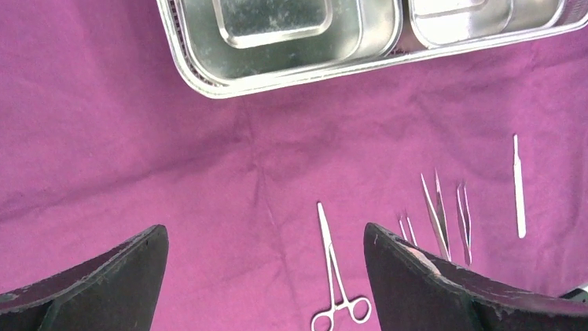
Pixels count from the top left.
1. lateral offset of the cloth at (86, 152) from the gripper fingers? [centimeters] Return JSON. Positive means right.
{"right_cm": -13.3}
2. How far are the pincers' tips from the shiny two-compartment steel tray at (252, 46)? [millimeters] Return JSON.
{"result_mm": 173}
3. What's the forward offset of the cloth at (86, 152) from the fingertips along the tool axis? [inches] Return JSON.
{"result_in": 4.0}
